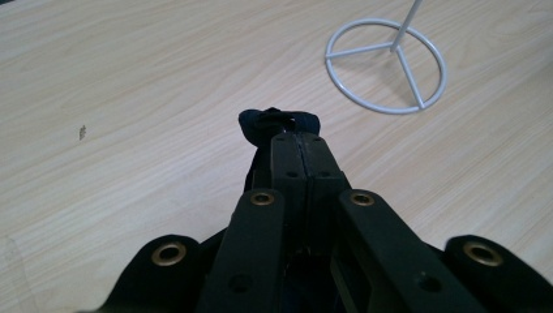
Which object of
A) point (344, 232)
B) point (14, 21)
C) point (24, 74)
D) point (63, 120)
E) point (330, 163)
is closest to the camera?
point (344, 232)

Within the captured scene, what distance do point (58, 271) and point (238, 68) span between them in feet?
0.803

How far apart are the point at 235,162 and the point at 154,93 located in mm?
117

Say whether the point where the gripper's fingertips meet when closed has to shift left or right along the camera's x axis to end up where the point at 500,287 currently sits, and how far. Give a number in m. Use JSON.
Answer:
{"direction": "right", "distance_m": 0.031}

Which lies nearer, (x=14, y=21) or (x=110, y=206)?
(x=110, y=206)

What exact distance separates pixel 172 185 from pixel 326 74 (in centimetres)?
19.9

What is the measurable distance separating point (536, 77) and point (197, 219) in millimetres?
411

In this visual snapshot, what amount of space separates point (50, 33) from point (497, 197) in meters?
0.502

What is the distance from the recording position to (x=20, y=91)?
28.5cm

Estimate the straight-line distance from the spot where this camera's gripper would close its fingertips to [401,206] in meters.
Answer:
0.182

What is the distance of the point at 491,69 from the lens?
0.331 meters

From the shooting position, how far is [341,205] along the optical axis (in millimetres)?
77

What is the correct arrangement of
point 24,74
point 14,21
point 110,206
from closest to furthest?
1. point 110,206
2. point 24,74
3. point 14,21

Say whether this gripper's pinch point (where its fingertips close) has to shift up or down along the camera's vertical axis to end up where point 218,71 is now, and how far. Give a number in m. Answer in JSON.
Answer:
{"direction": "up", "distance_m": 0.096}

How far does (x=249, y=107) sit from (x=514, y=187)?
0.885ft

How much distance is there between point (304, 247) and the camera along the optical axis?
9.2cm

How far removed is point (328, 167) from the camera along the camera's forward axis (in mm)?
93

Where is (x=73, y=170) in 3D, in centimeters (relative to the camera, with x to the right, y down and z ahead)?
(-18.3, 1.2, 25.3)

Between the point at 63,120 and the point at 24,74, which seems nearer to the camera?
the point at 63,120

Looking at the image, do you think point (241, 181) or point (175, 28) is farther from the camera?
point (175, 28)

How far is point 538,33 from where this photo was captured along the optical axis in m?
0.363

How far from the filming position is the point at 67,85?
291mm

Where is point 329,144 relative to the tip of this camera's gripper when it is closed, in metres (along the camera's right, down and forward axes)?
(0.042, -0.014, 0.166)

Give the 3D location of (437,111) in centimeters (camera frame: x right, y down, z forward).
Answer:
(17.2, -4.9, 30.2)

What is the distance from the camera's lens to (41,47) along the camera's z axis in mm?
310

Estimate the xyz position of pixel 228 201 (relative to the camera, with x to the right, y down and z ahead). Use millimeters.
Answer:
(-42, 39, 249)

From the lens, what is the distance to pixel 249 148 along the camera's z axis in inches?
10.68
